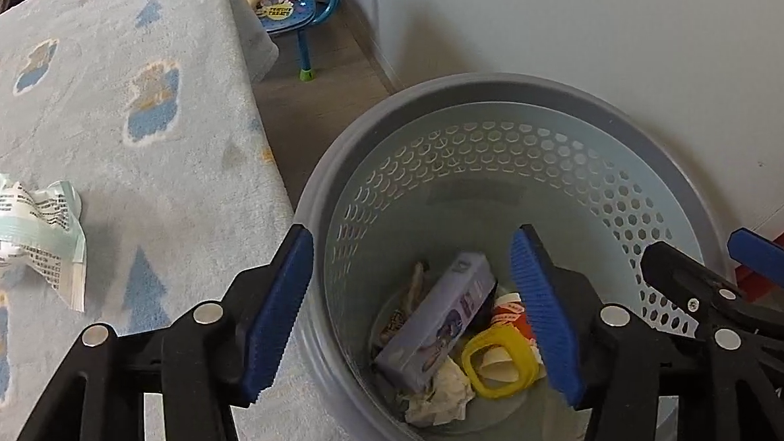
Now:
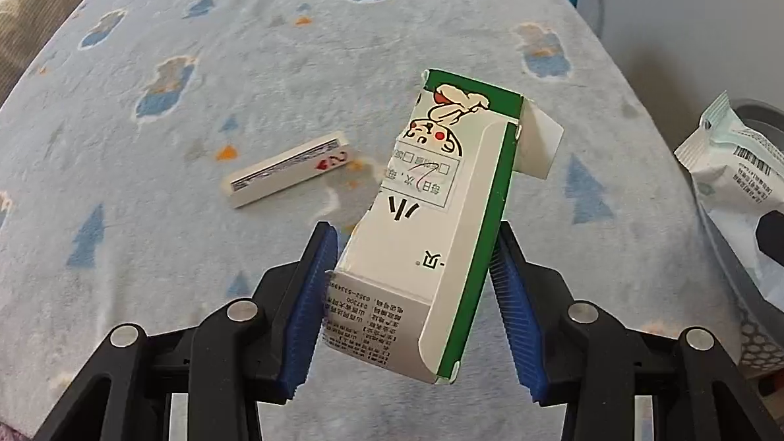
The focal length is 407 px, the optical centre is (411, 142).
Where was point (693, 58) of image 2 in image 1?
[459, 11]
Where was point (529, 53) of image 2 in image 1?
[136, 109]
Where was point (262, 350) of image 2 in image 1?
on the gripper
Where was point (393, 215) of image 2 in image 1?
moved
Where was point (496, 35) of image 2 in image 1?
[112, 95]
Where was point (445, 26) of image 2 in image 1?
[72, 100]
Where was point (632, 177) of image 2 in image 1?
[207, 265]
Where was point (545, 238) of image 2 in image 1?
hidden
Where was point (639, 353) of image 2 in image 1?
on the gripper
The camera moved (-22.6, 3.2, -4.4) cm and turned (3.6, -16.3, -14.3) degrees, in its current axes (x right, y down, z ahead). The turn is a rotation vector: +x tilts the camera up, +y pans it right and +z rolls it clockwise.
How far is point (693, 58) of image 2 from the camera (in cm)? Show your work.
Same point in image 1: (459, 11)
Lens distortion: too large to triangulate
Estimated depth ≈ 57.7 cm
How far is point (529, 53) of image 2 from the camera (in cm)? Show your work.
Same point in image 1: (136, 109)
Lens distortion: too large to triangulate
Estimated depth ≈ 35.3 cm
